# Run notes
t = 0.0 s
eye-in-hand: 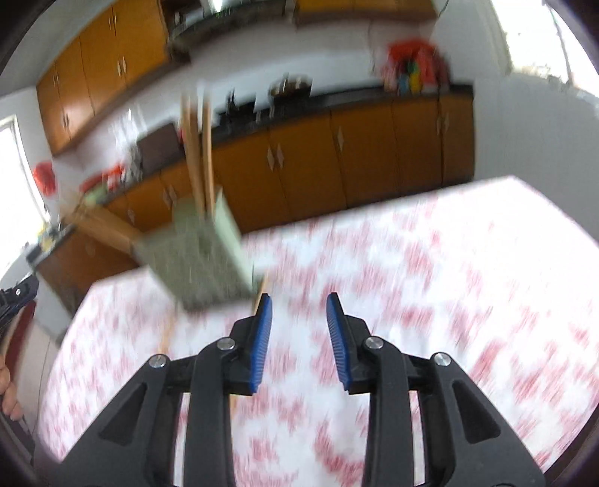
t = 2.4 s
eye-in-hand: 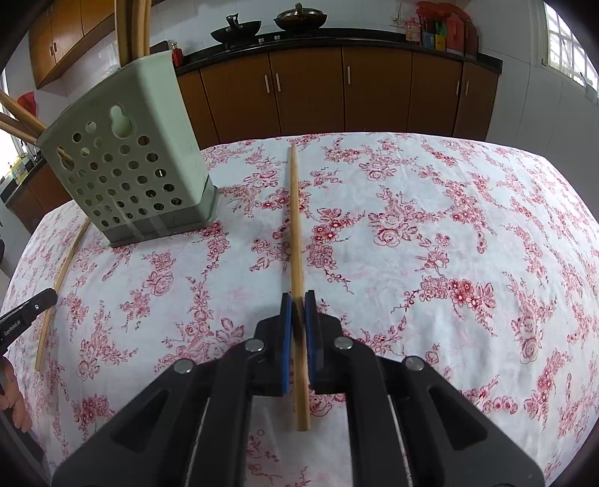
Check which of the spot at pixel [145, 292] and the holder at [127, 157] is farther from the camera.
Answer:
The spot at pixel [145, 292].
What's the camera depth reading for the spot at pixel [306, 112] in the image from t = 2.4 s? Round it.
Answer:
4 ft.
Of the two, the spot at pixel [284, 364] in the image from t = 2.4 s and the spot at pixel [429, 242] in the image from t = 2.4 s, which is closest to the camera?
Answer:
The spot at pixel [284, 364] in the image from t = 2.4 s.
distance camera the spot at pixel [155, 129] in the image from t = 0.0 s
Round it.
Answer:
5 ft.
